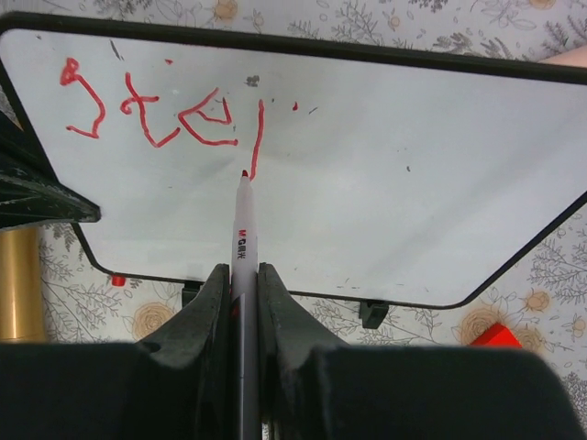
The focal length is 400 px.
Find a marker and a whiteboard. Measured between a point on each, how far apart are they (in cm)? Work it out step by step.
Marker: at (244, 228), depth: about 15.2 cm
Whiteboard: at (425, 164), depth: about 20.5 cm
Gap in the image plane: about 9.9 cm
Depth gap = 20.5 - 15.2 = 5.3 cm
Total distance = sqrt(gap in the image plane^2 + depth gap^2) = sqrt(9.9^2 + 5.3^2) = 11.2 cm
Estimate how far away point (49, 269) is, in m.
0.341
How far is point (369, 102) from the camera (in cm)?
17.9
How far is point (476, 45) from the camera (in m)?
0.341
